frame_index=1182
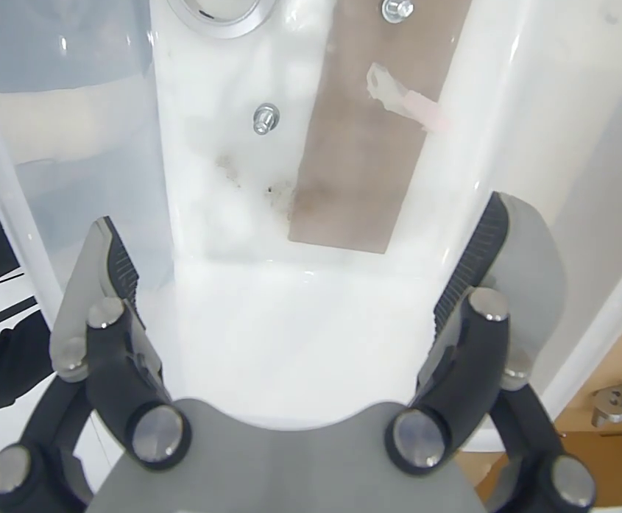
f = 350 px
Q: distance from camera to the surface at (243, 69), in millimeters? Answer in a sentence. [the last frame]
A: Seen from the camera, the surface at (243, 69) lies at a depth of 155 millimeters.
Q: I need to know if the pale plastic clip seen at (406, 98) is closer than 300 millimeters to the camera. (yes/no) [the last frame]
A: yes
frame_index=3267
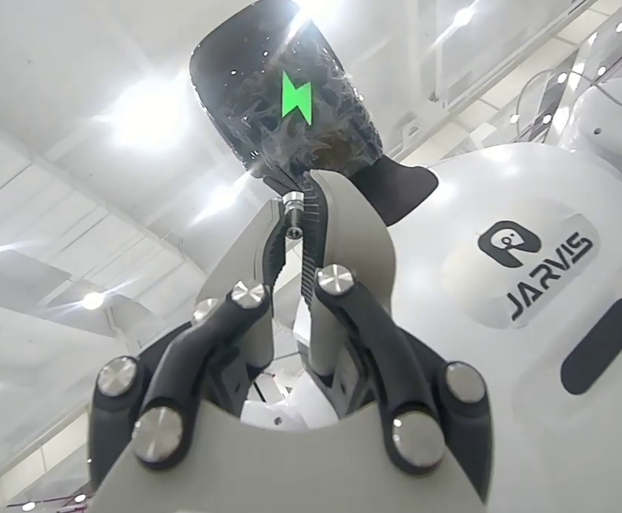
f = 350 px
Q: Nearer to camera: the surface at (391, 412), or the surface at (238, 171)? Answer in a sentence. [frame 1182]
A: Of the surface at (391, 412) and the surface at (238, 171), the one in front from the camera's view is the surface at (391, 412).
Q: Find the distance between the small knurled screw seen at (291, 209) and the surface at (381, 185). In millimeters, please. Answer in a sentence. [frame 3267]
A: The small knurled screw seen at (291, 209) and the surface at (381, 185) are 259 millimeters apart.
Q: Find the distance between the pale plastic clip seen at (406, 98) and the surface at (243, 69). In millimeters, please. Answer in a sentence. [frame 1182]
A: The pale plastic clip seen at (406, 98) and the surface at (243, 69) are 82 millimeters apart.
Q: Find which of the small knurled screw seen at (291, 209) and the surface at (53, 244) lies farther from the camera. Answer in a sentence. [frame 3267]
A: Given the small knurled screw seen at (291, 209) and the surface at (53, 244), the farther one from the lens is the surface at (53, 244).
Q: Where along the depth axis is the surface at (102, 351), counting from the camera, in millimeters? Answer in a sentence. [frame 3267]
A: Looking through the camera, the surface at (102, 351) is about 4231 millimeters away.
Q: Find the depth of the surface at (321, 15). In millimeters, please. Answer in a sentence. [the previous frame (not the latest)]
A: The distance between the camera and the surface at (321, 15) comes out to 143 millimeters.
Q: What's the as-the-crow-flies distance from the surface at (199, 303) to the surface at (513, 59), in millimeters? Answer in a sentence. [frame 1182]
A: Measured in 3D, the distance from the surface at (199, 303) to the surface at (513, 59) is 238 millimeters.
